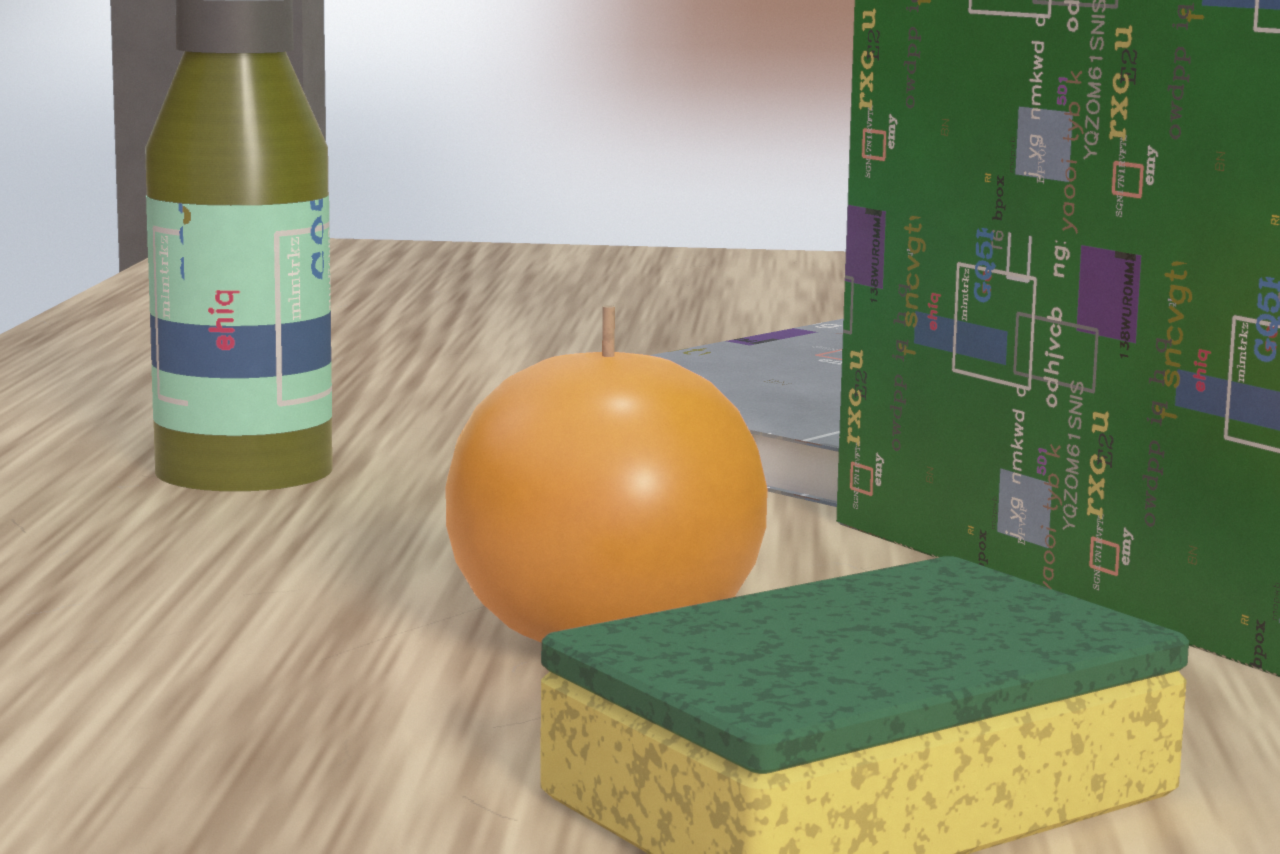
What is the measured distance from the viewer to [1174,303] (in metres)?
0.477

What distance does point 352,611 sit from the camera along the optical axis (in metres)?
0.500

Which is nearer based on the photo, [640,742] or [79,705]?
[640,742]

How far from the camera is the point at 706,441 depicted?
452mm

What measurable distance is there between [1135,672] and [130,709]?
0.186 metres

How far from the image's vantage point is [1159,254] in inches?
18.85

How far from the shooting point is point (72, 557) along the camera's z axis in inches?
21.17

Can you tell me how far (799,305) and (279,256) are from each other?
34.6cm

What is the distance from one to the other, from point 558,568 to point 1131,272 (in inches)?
5.48

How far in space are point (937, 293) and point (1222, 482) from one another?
9.2cm

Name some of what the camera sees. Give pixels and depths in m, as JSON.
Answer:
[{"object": "sponge", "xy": [862, 716], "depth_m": 0.354}]

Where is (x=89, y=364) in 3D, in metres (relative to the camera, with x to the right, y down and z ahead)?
(-0.182, -0.021, 0.764)

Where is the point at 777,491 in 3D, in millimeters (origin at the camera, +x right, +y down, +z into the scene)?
(36, 17, 607)

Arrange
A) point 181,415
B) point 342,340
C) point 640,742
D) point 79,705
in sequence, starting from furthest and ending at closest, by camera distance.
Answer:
point 342,340, point 181,415, point 79,705, point 640,742

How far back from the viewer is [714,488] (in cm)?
45.0

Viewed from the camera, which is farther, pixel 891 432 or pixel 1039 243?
pixel 891 432

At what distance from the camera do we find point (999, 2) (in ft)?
1.671

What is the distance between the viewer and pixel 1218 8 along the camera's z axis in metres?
0.459
